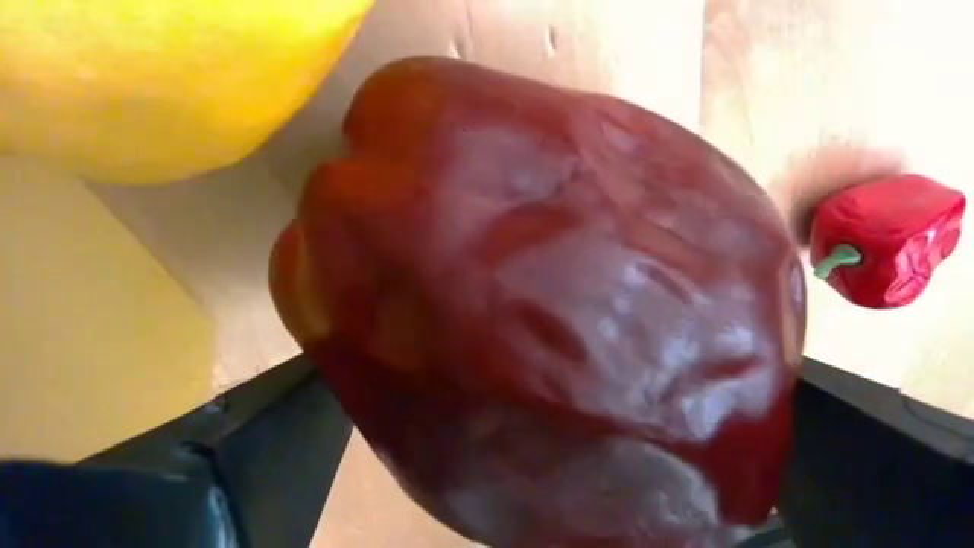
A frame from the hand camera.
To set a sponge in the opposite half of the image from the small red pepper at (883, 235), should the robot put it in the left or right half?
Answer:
left
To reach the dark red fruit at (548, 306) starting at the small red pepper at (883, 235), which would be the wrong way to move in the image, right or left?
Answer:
right
